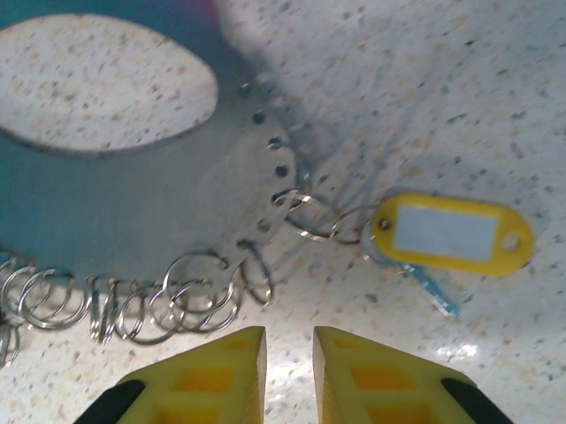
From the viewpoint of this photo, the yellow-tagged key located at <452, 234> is 0.109 m away.
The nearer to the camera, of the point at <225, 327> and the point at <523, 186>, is the point at <523, 186>.
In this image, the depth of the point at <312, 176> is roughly 0.118 m.
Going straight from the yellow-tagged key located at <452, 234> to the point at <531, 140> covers 0.037 m.
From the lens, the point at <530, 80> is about 0.103 m away.
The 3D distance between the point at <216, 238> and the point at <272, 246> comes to 0.021 m.
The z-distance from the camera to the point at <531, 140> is 0.105 m.
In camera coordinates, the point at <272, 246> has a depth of 0.122 m.
